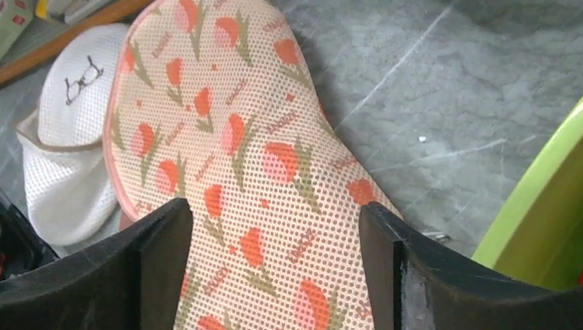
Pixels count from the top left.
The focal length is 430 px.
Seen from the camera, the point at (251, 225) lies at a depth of 0.256 m.
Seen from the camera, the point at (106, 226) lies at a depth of 0.433 m.
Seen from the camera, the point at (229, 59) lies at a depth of 0.303 m.
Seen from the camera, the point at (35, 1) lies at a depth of 0.581 m.
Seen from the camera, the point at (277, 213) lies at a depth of 0.246 m.
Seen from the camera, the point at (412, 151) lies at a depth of 0.268 m.
